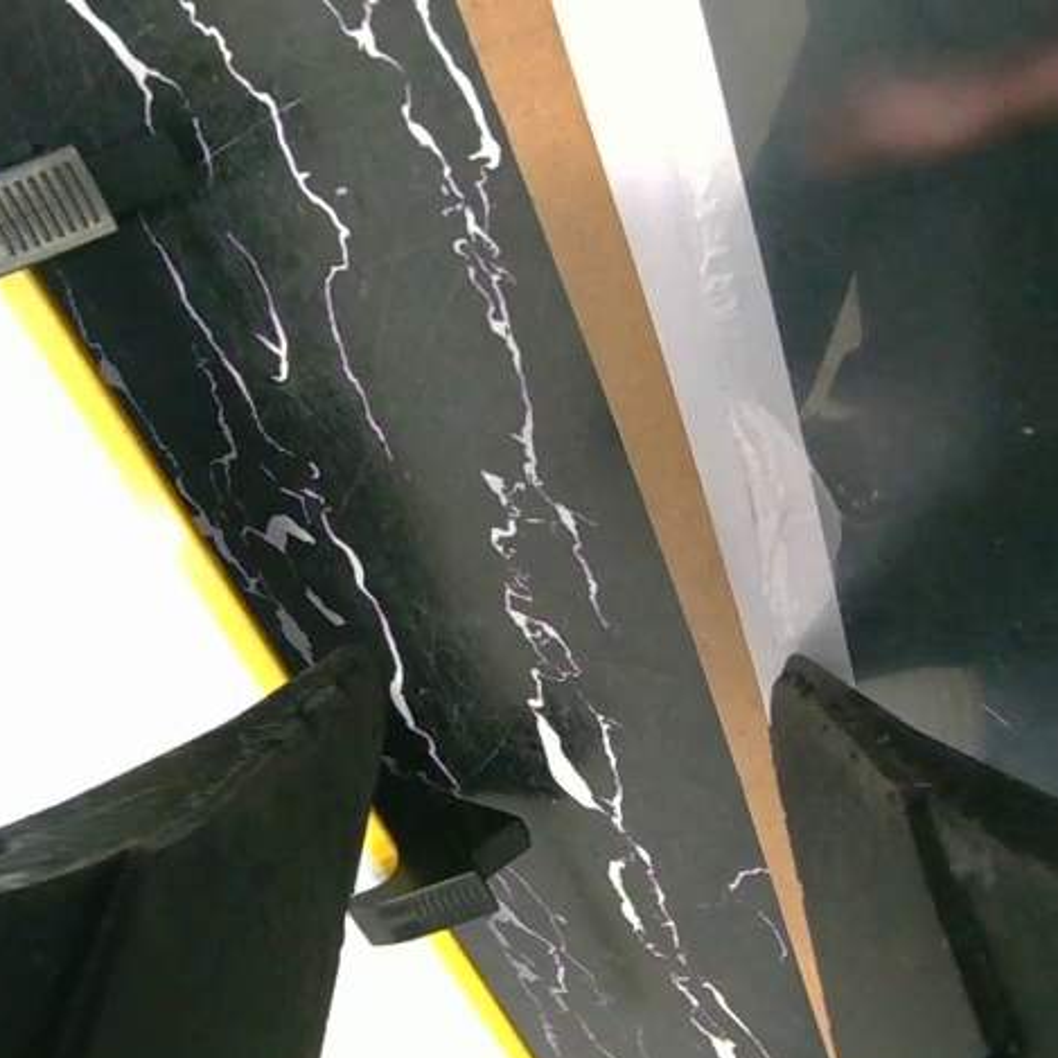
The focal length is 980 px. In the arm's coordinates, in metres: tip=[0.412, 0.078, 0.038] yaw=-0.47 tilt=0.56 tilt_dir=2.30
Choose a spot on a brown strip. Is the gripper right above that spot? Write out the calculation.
Brown strip: at (510, 57)
Where the gripper would land: (630, 597)
Gap right in the image ≈ -0.016 m
Gap up in the image ≈ 0.080 m
Image right, in the arm's axes = (cos(yaw), sin(yaw)) = (cos(-0.47), sin(-0.47)) = (0.892, -0.453)
Image up, in the arm's axes = (-sin(yaw), cos(yaw)) = (0.453, 0.892)
Move = gap right × image right + gap up × image up = -0.016 × (0.892, -0.453) + 0.080 × (0.453, 0.892) = (0.022, 0.079) m
Target = tip + move = (0.412, 0.078) + (0.022, 0.079) = (0.434, 0.157) m
Distance to move = √(0.022² + 0.079²) = 0.082 m
Lined up (within 0.02 m)? 0.082 ≥ 0.02, so no
